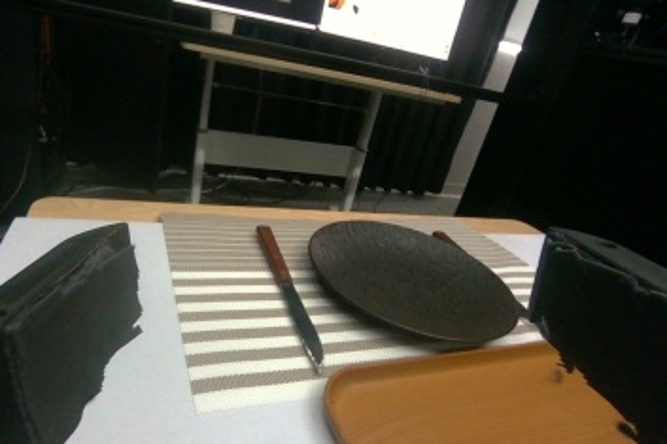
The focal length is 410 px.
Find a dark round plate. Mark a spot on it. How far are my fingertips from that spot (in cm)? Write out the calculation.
Where the fingertips would meet: pixel (329, 254), depth ≈ 11.4 cm
Dark round plate: pixel (393, 271), depth ≈ 43.2 cm
Ahead = object depth - fingertip depth = 43.2 - 11.4 = 31.8 cm
Right of the fingertips ≈ 9.5 cm
Down from the fingertips ≈ 3.8 cm
Distance = sqrt(ahead^2 + right^2 + down^2) = sqrt(31.8^2 + 9.5^2 + 3.8^2) = 33.4 cm
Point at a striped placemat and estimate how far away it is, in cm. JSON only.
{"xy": [248, 363], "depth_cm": 28.6}
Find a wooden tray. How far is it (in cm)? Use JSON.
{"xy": [482, 401], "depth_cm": 29.5}
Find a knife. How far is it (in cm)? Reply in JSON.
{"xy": [310, 339], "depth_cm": 31.6}
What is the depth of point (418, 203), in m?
2.676
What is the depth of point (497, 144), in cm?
153.9
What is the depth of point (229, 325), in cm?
31.6
